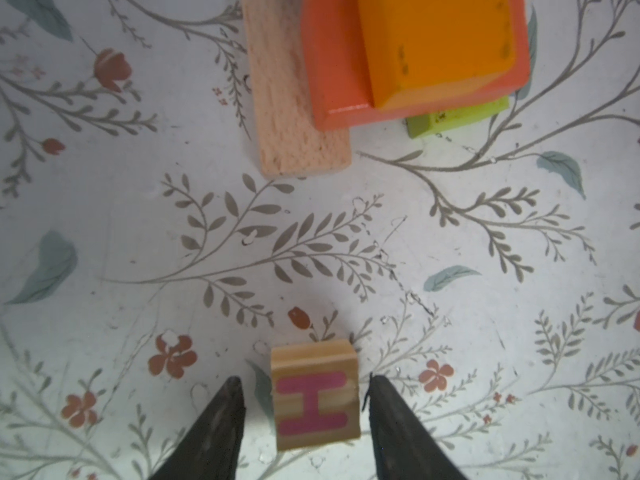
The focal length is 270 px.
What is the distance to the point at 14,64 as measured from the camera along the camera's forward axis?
8.1 cm

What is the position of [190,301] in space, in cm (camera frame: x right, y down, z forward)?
(-4.7, 2.1, 9.7)

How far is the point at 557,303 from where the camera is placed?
0.122m

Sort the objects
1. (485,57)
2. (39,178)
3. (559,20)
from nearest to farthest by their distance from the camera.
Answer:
(485,57)
(39,178)
(559,20)

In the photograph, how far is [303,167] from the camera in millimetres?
85

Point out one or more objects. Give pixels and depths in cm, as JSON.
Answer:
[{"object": "tan bar", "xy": [297, 124], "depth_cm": 8.3}, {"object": "tower", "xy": [405, 75], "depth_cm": 5.8}, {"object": "lime block", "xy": [459, 118], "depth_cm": 9.1}, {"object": "pink letter", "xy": [313, 399], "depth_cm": 9.2}]

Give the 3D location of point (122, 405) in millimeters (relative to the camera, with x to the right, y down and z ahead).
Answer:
(-72, 56, 96)

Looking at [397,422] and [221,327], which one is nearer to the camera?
[397,422]

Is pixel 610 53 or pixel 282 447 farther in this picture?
pixel 610 53

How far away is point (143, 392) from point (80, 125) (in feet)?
0.296

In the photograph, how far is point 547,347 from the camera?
12.3 cm

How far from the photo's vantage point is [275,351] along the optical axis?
0.099m

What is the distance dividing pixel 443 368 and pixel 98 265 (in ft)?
0.452

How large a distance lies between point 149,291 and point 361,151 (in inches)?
3.58

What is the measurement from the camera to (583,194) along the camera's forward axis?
0.119 m

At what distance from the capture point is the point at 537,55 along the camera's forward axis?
0.110 m

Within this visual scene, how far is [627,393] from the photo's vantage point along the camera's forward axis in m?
0.133
